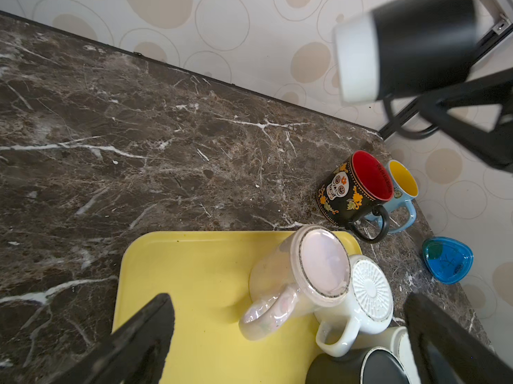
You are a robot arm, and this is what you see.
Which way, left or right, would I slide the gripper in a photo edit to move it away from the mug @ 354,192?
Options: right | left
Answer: left
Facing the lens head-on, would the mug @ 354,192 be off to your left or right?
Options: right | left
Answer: left
